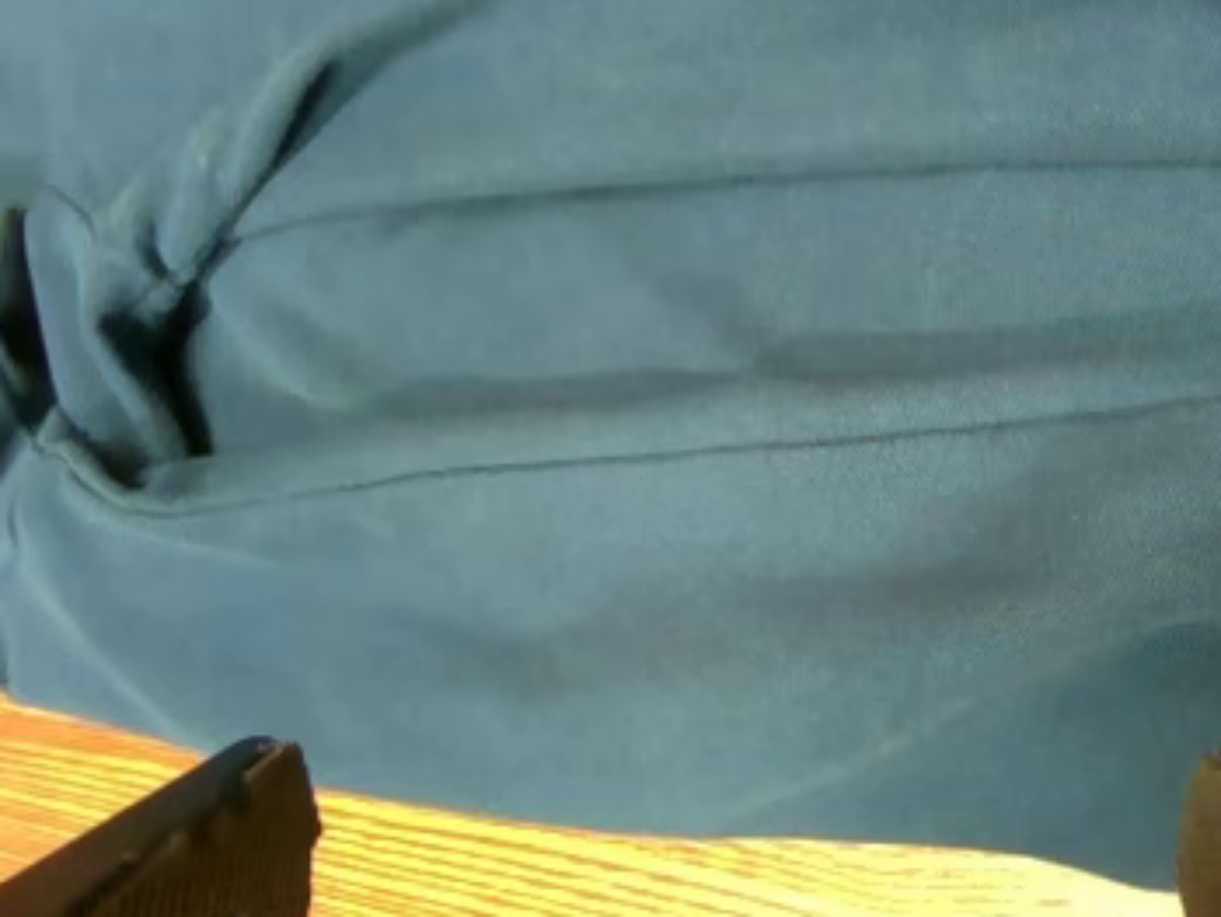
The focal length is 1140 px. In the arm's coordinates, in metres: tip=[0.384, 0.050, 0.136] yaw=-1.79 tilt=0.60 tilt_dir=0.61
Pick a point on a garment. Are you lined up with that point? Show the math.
Garment: pixel (772, 301)
Spot straight below the gripper: (1076, 542)
Gap right in the image: about -0.069 m
Gap up in the image: about 0.048 m
Image right, in the arm's axes = (cos(yaw), sin(yaw)) = (cos(-1.79), sin(-1.79)) = (-0.217, -0.976)
Image up, in the arm's axes = (-sin(yaw), cos(yaw)) = (0.976, -0.217)
Move = gap right * image right + gap up * image up = -0.069 * (-0.217, -0.976) + 0.048 * (0.976, -0.217) = (0.062, 0.057) m
New position = tip + move = (0.384, 0.050) + (0.062, 0.057) = (0.446, 0.107) m
Distance to move = sqrt(0.062^2 + 0.057^2) = 0.084 m
Lined up (within 0.02 m)? 0.084 >= 0.02, so no
